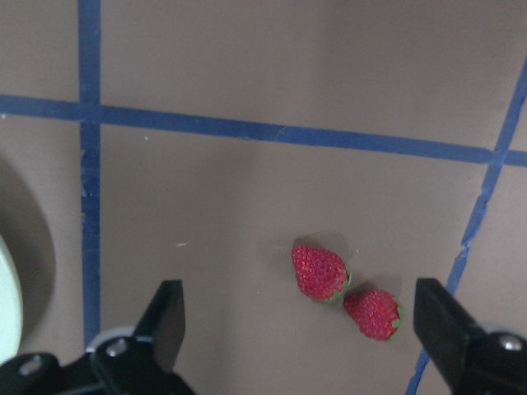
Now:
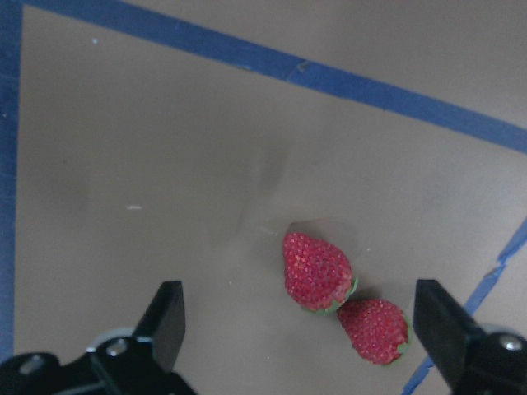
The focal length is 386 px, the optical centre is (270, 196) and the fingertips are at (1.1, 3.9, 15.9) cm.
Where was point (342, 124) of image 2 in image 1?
[318, 163]
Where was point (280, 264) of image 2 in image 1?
[292, 270]
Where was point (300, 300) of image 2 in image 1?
[310, 294]
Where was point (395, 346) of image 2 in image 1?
[390, 322]
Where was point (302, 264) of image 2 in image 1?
[307, 267]
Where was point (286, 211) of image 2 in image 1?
[291, 230]
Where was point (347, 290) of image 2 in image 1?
[343, 281]
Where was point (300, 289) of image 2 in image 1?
[308, 285]
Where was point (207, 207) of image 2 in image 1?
[233, 236]
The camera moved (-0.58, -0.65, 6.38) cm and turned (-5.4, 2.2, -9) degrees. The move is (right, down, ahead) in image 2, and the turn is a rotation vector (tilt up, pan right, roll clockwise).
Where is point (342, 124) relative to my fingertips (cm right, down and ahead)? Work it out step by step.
Same point in image 1: (318, 163)
Lens distortion: small
Corrected for the turn = (318, 163) rotated by (5.4, -2.2, 9) degrees = (311, 133)
Disparity in x = 311 − 342 = -31 px
Pixels from centre = 311 − 270 = 41 px
Depth = (focal length × move right − pixels from centre × move ahead) / disparity = (386 × (-0.58) − 41 × 6.38) / (-31) = (-223.88 − 261.58) / (-31) = -485.46 / (-31) = 15.7 cm
Right of the camera = (x − centre x) × depth / focal length = (342 − 270) × 15.7 / 386 = 2.9 cm
Down from the camera = (y − centre y) × depth / focal length = (124 − 196) × 15.7 / 386 = -2.9 cm
Offset = (right, down, depth) − fingertips = (2.9, -2.9, 15.7) − (1.1, 3.9, 15.9) = (1.8, -6.8, -0.2) cm
Between the fingers? no
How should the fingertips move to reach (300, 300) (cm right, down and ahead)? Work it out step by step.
Same point in image 1: (310, 294)
Lens distortion: small
Corrected for the turn = (310, 294) rotated by (5.4, -2.2, 9) degrees = (282, 260)
Disparity in y = 260 − 300 = -40 px
Pixels from centre = 260 − 196 = 64 px
Depth = (focal length × move down − pixels from centre × move ahead) / disparity = (386 × (-0.65) − 64 × 6.38) / (-40) = (-250.9 − 408.32) / (-40) = -659.22 / (-40) = 16.5 cm
Right of the camera = (x − centre x) × depth / focal length = (300 − 270) × 16.5 / 386 = 1.3 cm
Down from the camera = (y − centre y) × depth / focal length = (300 − 196) × 16.5 / 386 = 4.4 cm
Offset = (right, down, depth) − fingertips = (1.3, 4.4, 16.5) − (1.1, 3.9, 15.9) = (0.2, 0.5, 0.6) cm
Between the fingers? yes
